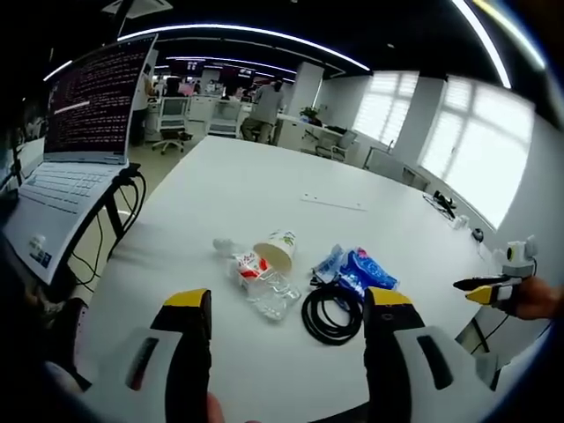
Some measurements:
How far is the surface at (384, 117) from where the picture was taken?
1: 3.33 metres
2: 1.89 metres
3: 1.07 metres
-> 1
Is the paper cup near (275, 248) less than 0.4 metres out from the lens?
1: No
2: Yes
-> 2
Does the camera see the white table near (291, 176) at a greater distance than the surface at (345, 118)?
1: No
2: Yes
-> 1
